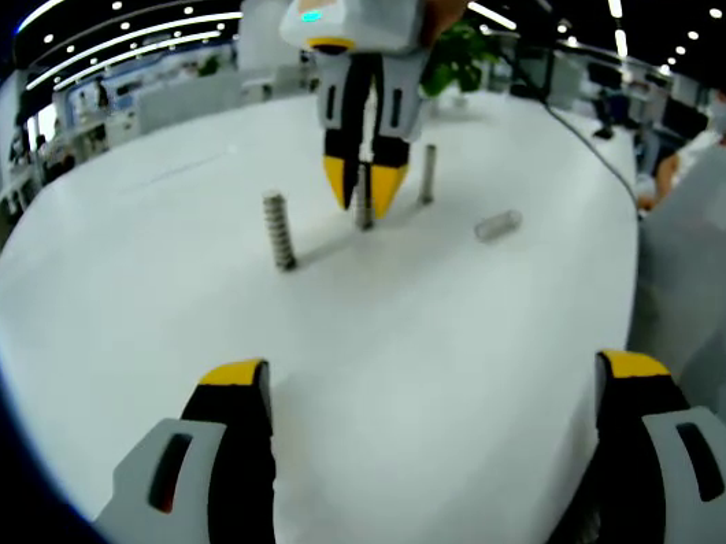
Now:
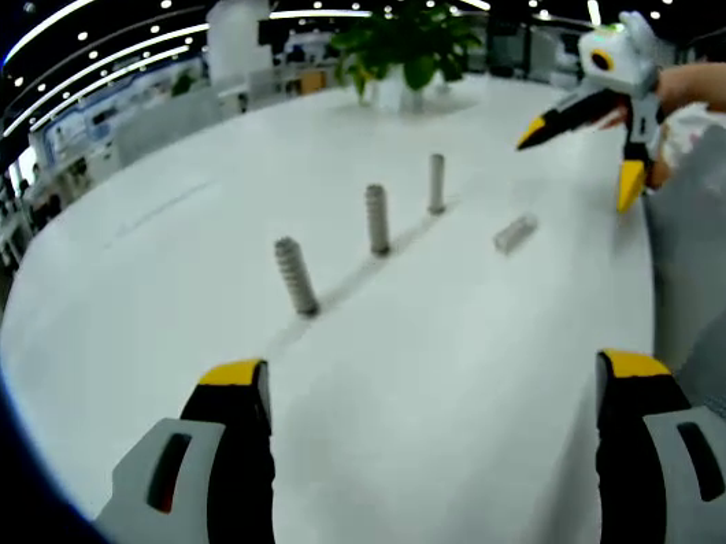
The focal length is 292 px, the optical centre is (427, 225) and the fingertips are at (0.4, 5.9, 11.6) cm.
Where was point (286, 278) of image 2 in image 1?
[271, 228]
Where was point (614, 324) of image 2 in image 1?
[590, 323]
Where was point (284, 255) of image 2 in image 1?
[272, 204]
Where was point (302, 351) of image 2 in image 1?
[273, 298]
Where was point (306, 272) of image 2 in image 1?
[288, 227]
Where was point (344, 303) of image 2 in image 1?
[323, 264]
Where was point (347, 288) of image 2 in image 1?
[328, 251]
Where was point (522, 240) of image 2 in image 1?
[504, 234]
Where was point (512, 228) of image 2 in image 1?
[496, 221]
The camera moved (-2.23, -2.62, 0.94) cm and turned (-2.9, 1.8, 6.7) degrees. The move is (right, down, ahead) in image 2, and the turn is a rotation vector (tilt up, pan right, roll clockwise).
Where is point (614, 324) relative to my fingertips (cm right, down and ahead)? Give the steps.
Match in image 1: (590, 323)
Lens distortion: too large to triangulate
Estimated depth ≈ 16.6 cm
Right of the camera ≈ 13.1 cm
Down from the camera ≈ 6.9 cm
From the fingertips = (right, down, depth) - fingertips = (13.1, 6.9, 16.6) - (0.4, 5.9, 11.6) = (12.7, 1.0, 5.0) cm
Is that point where the fingertips would close? no
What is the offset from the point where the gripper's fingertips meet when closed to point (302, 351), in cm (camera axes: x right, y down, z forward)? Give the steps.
Match in image 1: (273, 298)
Lens distortion: too large to triangulate
Estimated depth ≈ 15.4 cm
Right of the camera ≈ -7.6 cm
Down from the camera ≈ 7.7 cm
From the fingertips = (right, down, depth) - fingertips = (-7.6, 7.7, 15.4) - (0.4, 5.9, 11.6) = (-8.0, 1.8, 3.8) cm
Is that point where the fingertips would close? no
